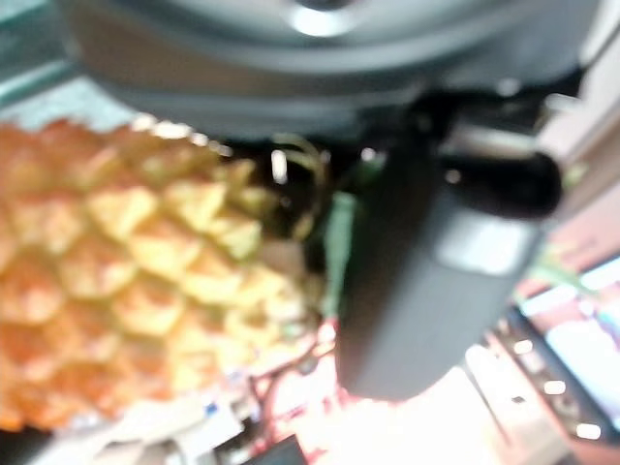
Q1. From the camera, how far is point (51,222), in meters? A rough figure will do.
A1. 0.07

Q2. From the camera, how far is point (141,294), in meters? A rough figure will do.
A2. 0.07

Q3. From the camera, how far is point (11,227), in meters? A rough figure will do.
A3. 0.07

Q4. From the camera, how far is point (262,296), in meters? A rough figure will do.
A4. 0.08

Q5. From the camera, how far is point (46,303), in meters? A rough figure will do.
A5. 0.07

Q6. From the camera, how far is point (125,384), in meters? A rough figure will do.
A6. 0.08

